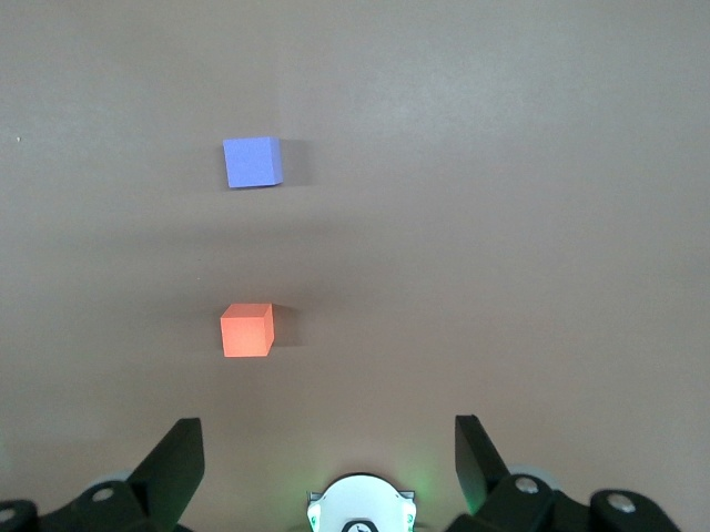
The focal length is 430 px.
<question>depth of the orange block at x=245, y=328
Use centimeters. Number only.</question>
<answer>61</answer>
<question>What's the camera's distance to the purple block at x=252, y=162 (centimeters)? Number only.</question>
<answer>54</answer>
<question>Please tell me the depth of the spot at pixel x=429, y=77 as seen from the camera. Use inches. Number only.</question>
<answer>22</answer>
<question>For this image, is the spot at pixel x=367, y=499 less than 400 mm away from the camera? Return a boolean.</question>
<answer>False</answer>
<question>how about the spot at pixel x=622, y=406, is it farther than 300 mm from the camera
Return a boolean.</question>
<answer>True</answer>
